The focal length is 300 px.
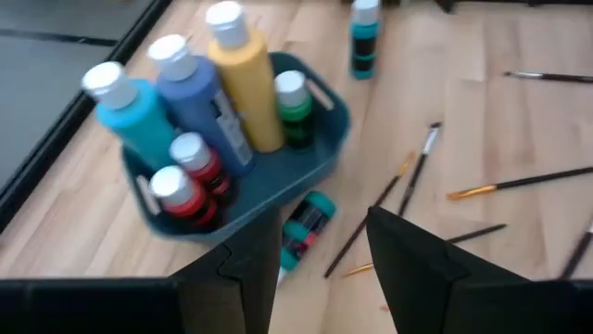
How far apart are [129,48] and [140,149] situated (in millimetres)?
328

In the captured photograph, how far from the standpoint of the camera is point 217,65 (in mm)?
247

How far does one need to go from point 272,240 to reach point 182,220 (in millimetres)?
206

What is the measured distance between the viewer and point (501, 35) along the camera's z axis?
0.41m

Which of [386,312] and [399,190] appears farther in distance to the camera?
[399,190]

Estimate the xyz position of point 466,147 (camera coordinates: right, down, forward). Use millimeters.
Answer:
(186, -24, 332)

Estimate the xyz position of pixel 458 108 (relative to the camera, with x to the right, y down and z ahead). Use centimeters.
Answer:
(19.2, -7.4, 35.9)

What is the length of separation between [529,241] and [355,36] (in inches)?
10.91

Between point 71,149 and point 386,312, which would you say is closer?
point 386,312

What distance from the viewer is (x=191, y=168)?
0.844 feet

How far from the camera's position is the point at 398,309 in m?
0.08

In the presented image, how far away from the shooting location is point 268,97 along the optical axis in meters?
0.29

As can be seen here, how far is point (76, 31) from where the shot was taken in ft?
6.73

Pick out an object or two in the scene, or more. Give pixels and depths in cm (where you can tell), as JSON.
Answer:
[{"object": "fallen teal bottle", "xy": [305, 227], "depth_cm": 27.6}, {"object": "teal plastic tray", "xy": [320, 161]}]

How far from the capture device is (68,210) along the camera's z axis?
0.36 m

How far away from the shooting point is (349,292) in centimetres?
27.4

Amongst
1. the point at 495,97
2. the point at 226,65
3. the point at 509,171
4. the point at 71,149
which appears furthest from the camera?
the point at 71,149

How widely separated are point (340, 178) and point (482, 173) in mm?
149
